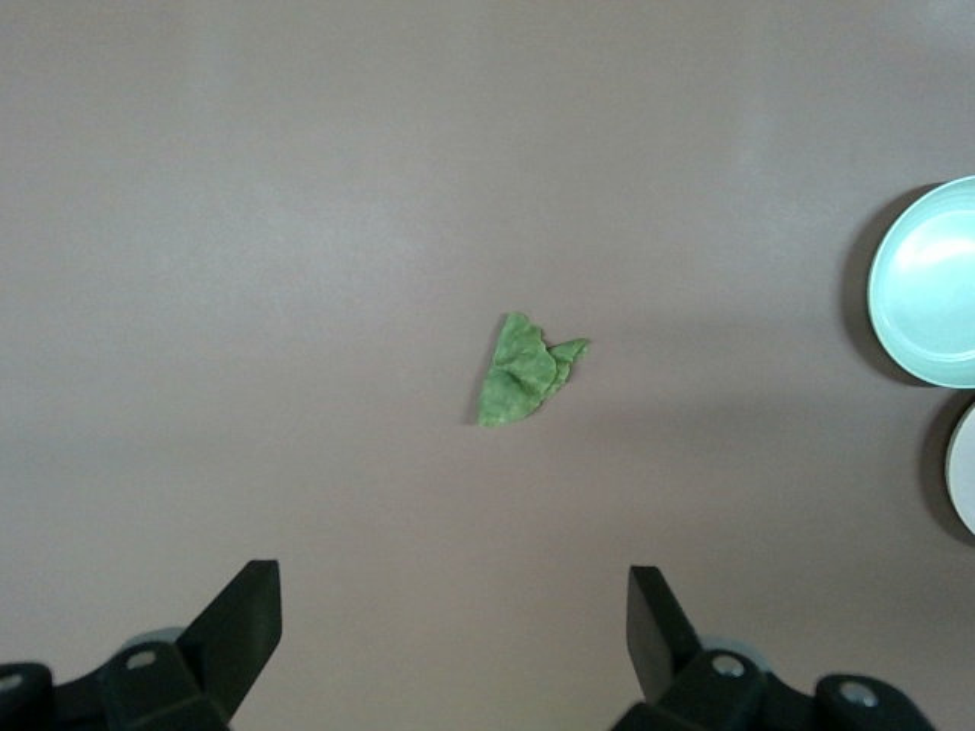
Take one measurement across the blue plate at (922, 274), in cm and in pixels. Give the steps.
Real size ≈ 17.0 cm
Edge pixels: (921, 198), (921, 378)
Apparent size = 378 - 198 = 180 px
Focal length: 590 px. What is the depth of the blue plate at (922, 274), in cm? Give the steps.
Depth = focal length * real size / apparent size = 590 * 17.0 / 180 = 55.7 cm
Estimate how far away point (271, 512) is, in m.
0.617
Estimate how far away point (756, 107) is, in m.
0.551
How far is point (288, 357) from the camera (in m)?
0.592
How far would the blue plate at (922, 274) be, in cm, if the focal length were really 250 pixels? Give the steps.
Depth = focal length * real size / apparent size = 250 * 17.0 / 180 = 23.6 cm
